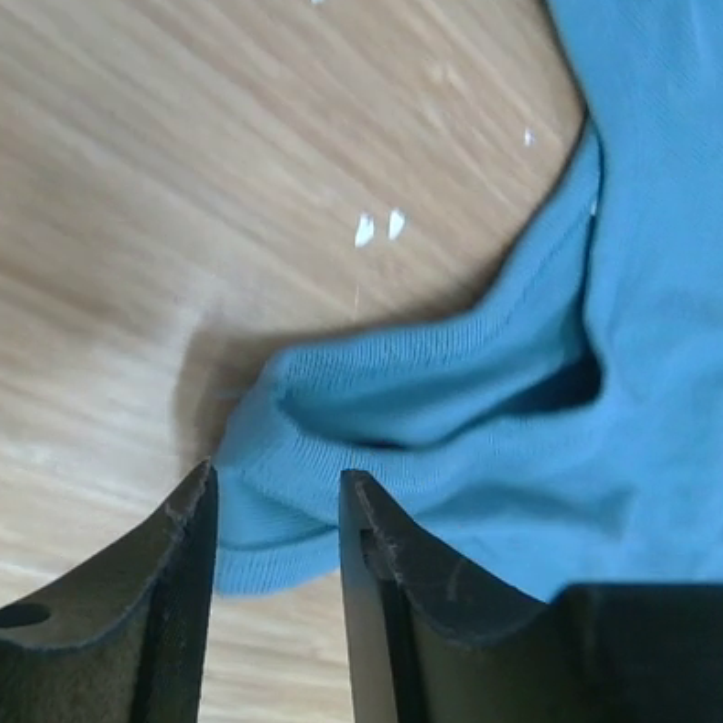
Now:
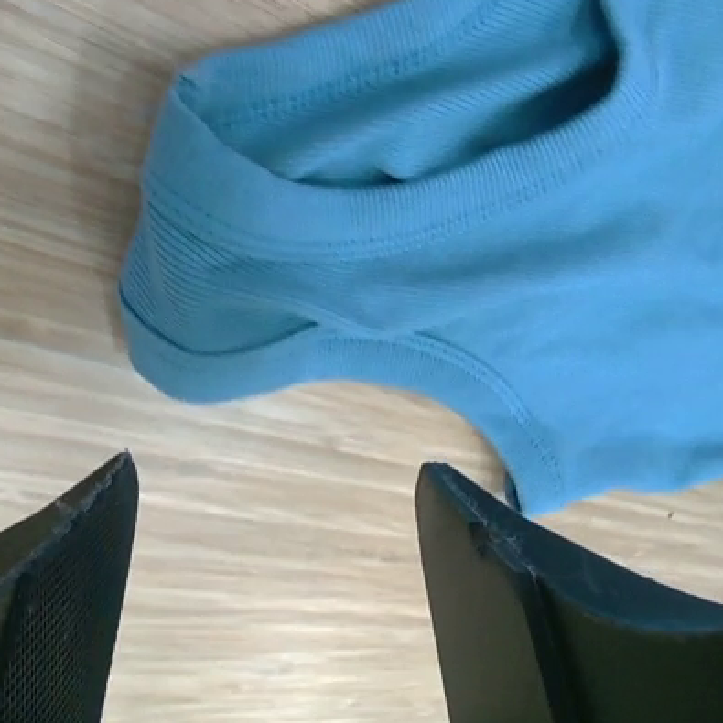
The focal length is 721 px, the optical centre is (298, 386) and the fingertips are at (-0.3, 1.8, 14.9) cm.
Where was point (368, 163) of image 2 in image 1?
[395, 430]
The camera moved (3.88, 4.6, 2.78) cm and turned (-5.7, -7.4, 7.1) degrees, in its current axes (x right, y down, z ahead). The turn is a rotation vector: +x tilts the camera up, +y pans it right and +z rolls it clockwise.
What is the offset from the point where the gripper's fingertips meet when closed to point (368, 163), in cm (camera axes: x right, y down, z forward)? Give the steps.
In image 1: (395, 430)
Lens distortion: small
Without the rotation = (395, 430) rotated by (5.7, 7.4, -7.1) degrees = (492, 340)
Disparity in y = 340 - 163 = 177 px
Pixels from centre = 340 - 386 = -46 px
Depth = (focal length * move down - pixels from centre * move ahead) / disparity = (721 * 4.6 - (-46) * 2.78) / 177 = (3316.6 - (-127.88)) / 177 = 3444.48 / 177 = 19.5 cm
Right of the camera = (x - centre x) * depth / focal length = (368 - 298) * 19.5 / 721 = 1.9 cm
Down from the camera = (y - centre y) * depth / focal length = (163 - 386) * 19.5 / 721 = -6.0 cm
Offset = (right, down, depth) - fingertips = (1.9, -6.0, 19.5) - (-0.3, 1.8, 14.9) = (2.2, -7.8, 4.6) cm
Is that point where the fingertips would close? no
